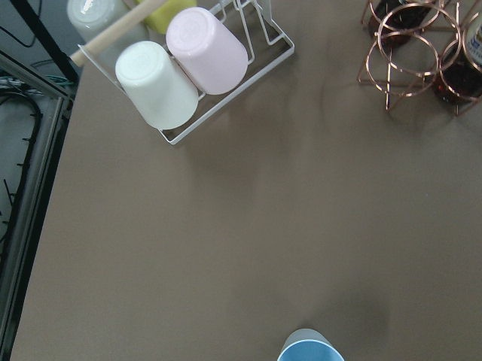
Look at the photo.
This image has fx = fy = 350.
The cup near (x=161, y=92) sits 39.2 centimetres from the camera.
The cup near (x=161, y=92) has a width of 6.6 centimetres.
